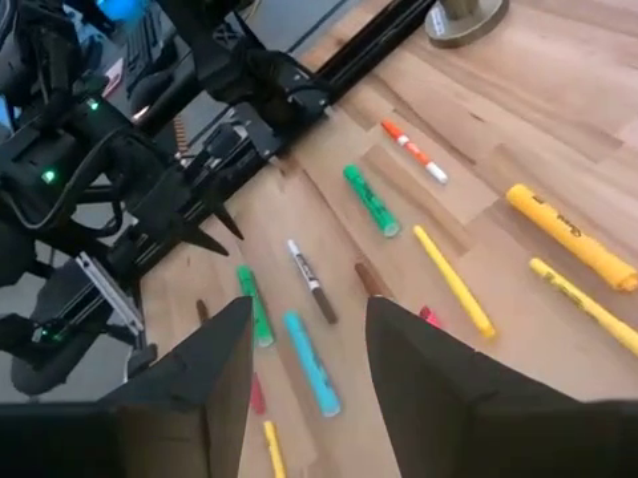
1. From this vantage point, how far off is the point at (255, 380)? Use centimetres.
about 46.5 centimetres
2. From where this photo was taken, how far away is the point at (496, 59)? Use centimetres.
about 51.3 centimetres
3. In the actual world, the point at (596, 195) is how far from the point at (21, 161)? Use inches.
about 18.5 inches
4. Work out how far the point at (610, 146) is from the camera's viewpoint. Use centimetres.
about 39.1 centimetres
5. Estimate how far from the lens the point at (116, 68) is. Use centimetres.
about 112.9 centimetres
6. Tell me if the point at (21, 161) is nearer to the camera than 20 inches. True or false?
true
